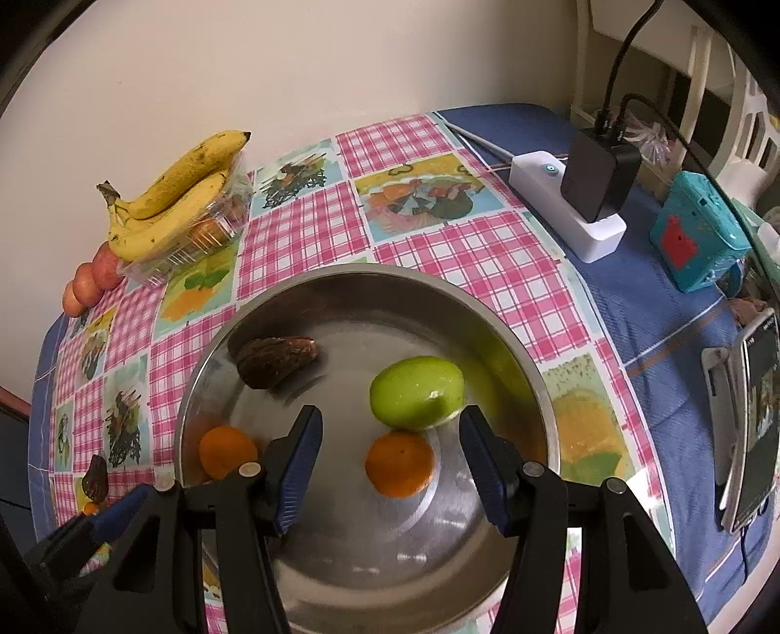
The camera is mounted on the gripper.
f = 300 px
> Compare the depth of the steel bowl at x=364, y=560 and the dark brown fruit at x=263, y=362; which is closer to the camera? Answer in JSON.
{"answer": "steel bowl"}
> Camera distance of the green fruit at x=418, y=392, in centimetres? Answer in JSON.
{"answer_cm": 14.9}
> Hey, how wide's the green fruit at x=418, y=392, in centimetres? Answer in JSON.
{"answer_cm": 5.2}
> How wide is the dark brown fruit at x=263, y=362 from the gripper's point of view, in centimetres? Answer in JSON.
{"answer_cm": 3.0}
